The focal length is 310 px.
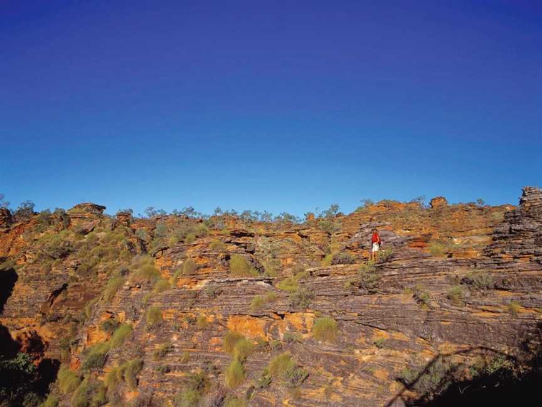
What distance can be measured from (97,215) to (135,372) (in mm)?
23130

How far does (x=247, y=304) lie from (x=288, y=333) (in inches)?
111

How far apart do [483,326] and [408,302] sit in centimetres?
252

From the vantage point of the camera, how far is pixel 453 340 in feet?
32.8

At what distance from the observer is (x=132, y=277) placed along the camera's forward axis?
21.8 m

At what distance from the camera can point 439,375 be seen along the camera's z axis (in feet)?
30.7

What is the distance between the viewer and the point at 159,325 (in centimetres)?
1769

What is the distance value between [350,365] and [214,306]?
7872mm

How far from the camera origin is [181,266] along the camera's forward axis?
20.0 metres

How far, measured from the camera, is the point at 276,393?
12.3 metres

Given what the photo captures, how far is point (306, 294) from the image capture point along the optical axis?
1459 centimetres

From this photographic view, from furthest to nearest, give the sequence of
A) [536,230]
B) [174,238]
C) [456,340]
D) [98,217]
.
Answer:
[98,217], [174,238], [536,230], [456,340]

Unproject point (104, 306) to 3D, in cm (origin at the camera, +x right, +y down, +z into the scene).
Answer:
(-1173, 727, 2183)

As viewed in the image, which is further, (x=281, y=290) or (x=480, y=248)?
(x=281, y=290)

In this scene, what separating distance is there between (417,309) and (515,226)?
19.4 ft

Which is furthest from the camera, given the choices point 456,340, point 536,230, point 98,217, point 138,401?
point 98,217

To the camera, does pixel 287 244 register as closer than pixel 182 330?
No

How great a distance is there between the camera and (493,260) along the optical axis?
451 inches

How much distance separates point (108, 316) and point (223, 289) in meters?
9.61

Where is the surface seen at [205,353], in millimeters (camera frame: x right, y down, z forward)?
(-3278, 7480, 15492)

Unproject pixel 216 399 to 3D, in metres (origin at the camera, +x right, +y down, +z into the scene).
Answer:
(-2.37, 8.52, 13.51)

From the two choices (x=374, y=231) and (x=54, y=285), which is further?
(x=54, y=285)

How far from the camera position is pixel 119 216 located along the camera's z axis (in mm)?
33906
